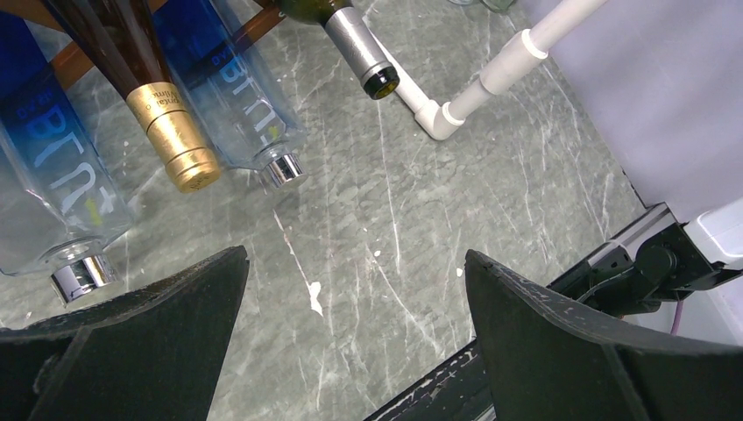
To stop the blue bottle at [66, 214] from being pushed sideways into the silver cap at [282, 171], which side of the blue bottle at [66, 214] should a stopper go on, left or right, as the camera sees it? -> Right.
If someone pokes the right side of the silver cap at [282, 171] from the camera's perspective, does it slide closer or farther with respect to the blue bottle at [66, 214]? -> Closer.
